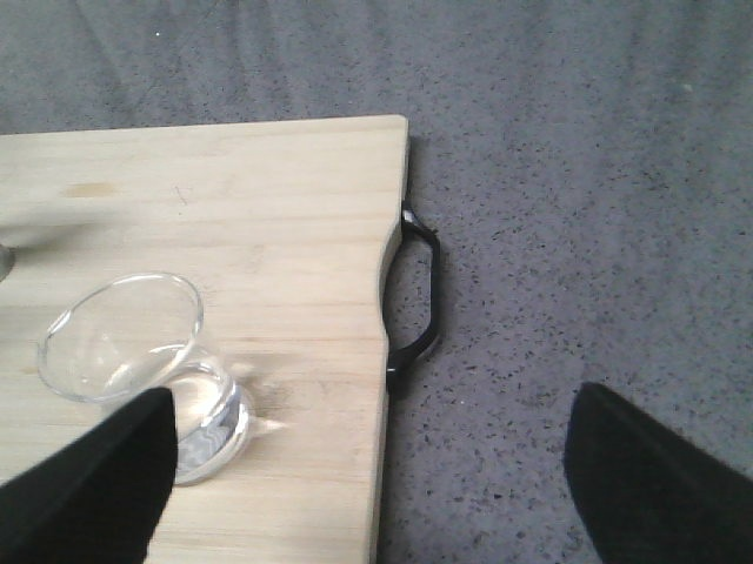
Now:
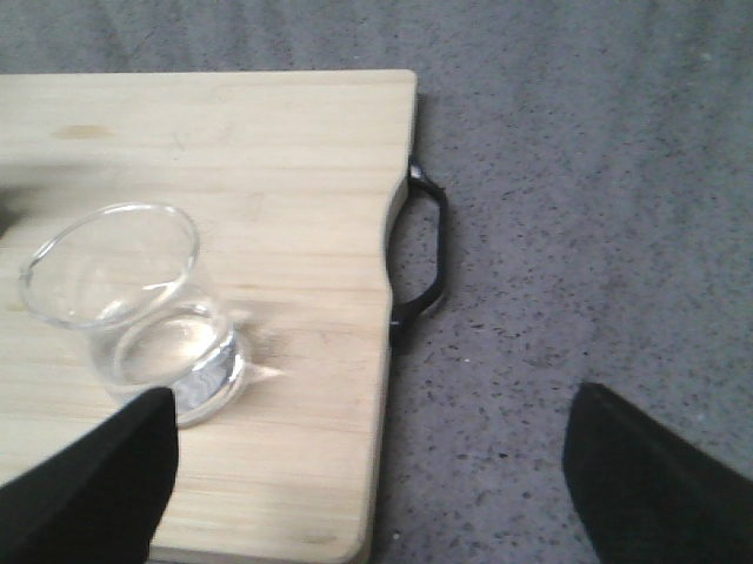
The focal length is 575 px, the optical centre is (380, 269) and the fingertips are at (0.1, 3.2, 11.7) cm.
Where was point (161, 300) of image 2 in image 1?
[170, 369]
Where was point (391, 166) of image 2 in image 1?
[384, 212]
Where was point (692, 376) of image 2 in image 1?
[677, 410]
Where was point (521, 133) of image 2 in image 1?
[510, 172]
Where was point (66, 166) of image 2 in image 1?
[74, 224]
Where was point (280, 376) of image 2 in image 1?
[283, 429]
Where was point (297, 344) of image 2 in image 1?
[298, 396]
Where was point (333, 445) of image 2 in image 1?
[334, 496]
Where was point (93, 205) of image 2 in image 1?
[99, 263]
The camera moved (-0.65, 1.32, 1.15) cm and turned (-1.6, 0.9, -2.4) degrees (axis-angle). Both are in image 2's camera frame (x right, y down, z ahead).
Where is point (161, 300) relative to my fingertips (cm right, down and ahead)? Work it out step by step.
Same point in image 1: (170, 369)
Lens distortion: small
With the camera's turn undone = (170, 369) rotated by (1.6, -0.9, 2.4) degrees = (157, 344)
Parallax in y = 344 − 300 = 44 px
Pixels from centre = 344 − 269 = 75 px
Depth = (focal length × move down − pixels from centre × move ahead) / parallax = (575 × 1.32 − 75 × 1.15) / 44 = (759 − 86.25) / 44 = 672.75 / 44 = 15.3 cm
Right of the camera = (x − centre x) × depth / focal length = (161 − 380) × 15.3 / 575 = -5.8 cm
Down from the camera = (y − centre y) × depth / focal length = (300 − 269) × 15.3 / 575 = 0.8 cm
From the fingertips = (right, down, depth) − fingertips = (-5.8, 0.8, 15.3) − (0.1, 3.2, 11.7) = (-5.9, -2.4, 3.6) cm
Would closing now pinch that exact spot? no
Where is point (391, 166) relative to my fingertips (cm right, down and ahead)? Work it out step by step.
Same point in image 1: (384, 212)
Lens distortion: small
With the camera's turn undone = (384, 212) rotated by (1.6, -0.9, 2.4) degrees = (378, 196)
Parallax in y = 196 − 166 = 30 px
Pixels from centre = 196 − 269 = -73 px
Depth = (focal length × move down − pixels from centre × move ahead) / parallax = (575 × 1.32 − (-73) × 1.15) / 30 = (759 − (-83.95)) / 30 = 842.95 / 30 = 28.1 cm
Right of the camera = (x − centre x) × depth / focal length = (391 − 380) × 28.1 / 575 = 0.5 cm
Down from the camera = (y − centre y) × depth / focal length = (166 − 269) × 28.1 / 575 = -5.0 cm
From the fingertips = (right, down, depth) − fingertips = (0.5, -5.0, 28.1) − (0.1, 3.2, 11.7) = (0.4, -8.2, 16.4) cm
Would closing now pinch that exact spot? no
